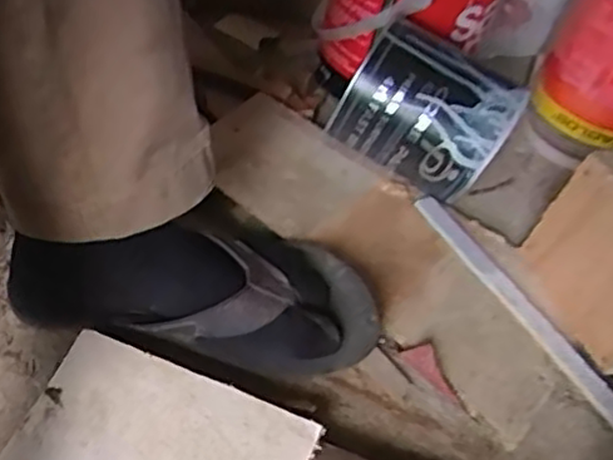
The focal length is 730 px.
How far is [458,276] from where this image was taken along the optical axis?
2.032ft

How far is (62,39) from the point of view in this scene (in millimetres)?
369

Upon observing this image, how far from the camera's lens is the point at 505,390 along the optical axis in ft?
1.78

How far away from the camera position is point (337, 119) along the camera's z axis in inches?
26.25

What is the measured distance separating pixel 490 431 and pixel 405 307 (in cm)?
10.7

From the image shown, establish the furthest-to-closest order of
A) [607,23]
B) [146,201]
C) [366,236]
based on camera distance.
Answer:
[607,23], [366,236], [146,201]

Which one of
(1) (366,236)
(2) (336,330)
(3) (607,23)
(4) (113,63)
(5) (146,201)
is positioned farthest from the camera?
(3) (607,23)

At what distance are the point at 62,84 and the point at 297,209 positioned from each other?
267 mm

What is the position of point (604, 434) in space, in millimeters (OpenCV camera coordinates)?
(206, 148, 555)

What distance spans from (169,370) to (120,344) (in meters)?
0.04

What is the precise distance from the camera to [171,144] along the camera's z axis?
41.9 centimetres

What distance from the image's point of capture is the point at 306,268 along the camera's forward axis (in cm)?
53.8

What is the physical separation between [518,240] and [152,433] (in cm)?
38.0

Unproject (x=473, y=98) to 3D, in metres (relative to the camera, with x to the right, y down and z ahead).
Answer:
(0.123, -0.098, 0.626)

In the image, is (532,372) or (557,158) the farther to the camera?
(557,158)

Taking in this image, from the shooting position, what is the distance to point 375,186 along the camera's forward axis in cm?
66.5

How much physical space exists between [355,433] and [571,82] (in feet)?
1.44

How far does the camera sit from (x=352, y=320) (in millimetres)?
525

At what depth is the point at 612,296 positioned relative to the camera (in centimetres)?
57.8

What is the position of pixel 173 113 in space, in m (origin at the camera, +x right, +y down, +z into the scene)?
(-0.074, -0.064, 0.407)

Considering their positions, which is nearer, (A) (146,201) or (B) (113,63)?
(B) (113,63)

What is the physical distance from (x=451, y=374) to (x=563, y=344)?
0.10m

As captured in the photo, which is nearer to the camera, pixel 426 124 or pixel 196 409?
pixel 196 409
